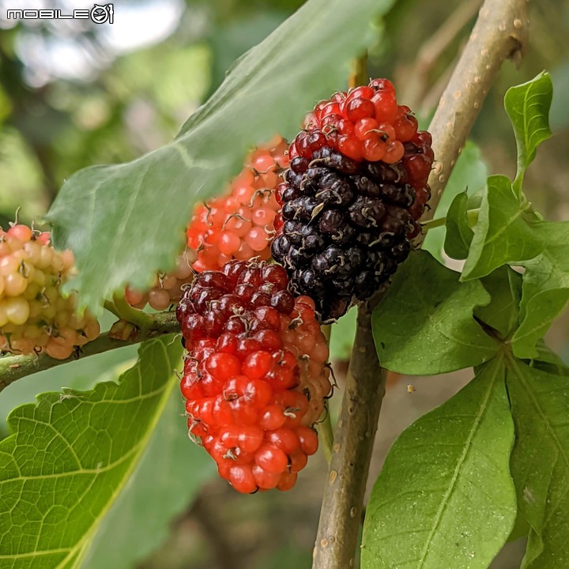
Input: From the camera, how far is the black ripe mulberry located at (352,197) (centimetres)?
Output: 10 cm or so.
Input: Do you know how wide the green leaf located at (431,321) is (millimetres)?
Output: 12 mm, roughly.
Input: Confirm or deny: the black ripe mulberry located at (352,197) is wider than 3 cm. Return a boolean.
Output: false
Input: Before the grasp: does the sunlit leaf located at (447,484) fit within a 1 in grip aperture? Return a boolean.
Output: true
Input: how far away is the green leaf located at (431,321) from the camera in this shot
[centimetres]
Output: About 10 cm.
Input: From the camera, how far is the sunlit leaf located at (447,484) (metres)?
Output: I'd estimate 0.10 m.
